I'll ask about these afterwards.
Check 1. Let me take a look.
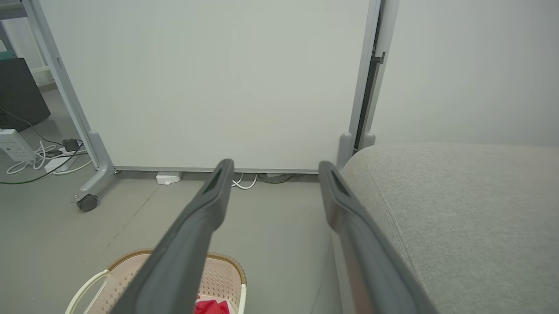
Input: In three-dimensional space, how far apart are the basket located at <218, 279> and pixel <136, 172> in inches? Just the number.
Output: 29.6
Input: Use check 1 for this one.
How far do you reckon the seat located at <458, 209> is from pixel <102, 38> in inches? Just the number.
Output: 37.2
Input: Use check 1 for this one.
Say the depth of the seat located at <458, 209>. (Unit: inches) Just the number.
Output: 10.5
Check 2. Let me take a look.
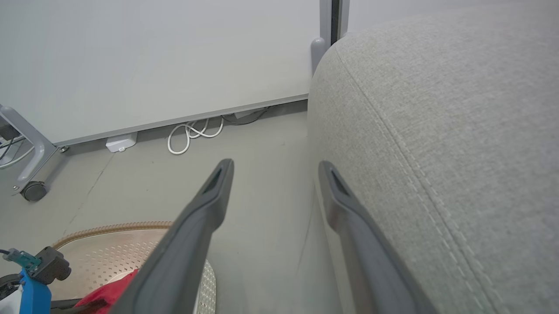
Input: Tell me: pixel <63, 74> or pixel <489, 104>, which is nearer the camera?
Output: pixel <489, 104>
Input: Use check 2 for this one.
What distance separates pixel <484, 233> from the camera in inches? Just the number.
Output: 3.8
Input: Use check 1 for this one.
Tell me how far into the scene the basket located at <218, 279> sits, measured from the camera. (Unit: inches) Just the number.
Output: 18.2
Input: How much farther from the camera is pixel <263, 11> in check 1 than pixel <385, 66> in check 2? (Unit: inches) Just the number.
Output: 14.5
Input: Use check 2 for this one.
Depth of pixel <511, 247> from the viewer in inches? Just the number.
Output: 3.5
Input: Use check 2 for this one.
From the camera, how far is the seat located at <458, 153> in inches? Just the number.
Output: 4.8
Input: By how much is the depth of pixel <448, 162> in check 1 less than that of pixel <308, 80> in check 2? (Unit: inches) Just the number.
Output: 11.3
